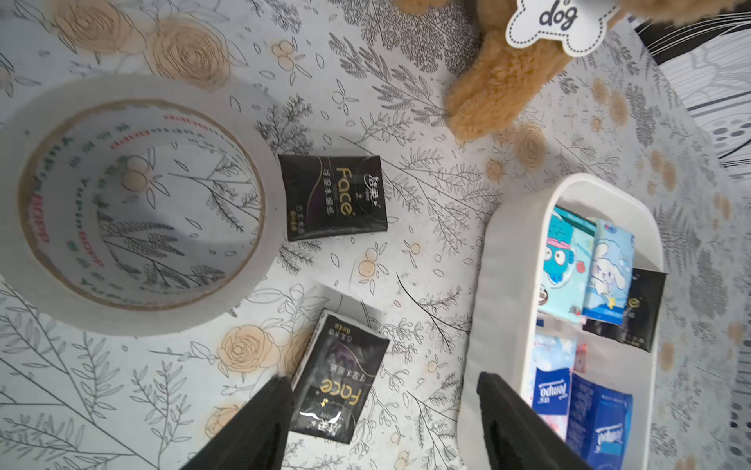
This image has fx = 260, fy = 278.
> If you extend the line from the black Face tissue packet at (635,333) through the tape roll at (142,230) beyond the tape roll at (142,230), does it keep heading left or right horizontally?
Left.
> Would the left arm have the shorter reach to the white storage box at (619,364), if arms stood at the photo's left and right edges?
No.
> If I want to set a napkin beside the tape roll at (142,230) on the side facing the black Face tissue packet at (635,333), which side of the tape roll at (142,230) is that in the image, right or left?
Right.
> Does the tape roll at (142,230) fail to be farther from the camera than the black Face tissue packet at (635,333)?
Yes.
